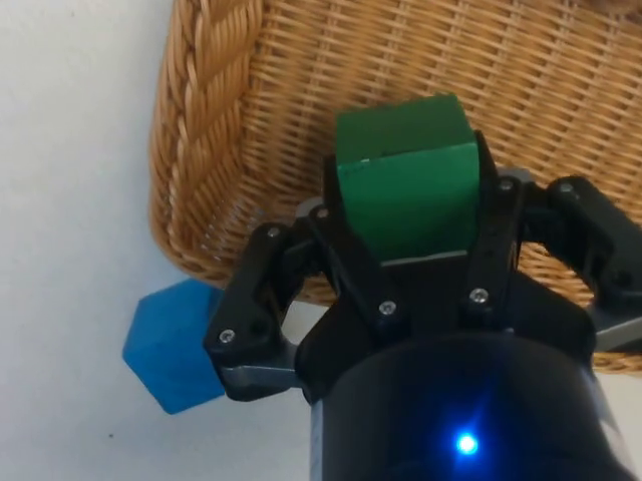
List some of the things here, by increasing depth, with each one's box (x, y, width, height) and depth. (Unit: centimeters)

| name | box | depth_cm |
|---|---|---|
| brown wicker basket | [150, 0, 492, 286] | 28.7 |
| blue block | [122, 280, 102, 134] | 31.3 |

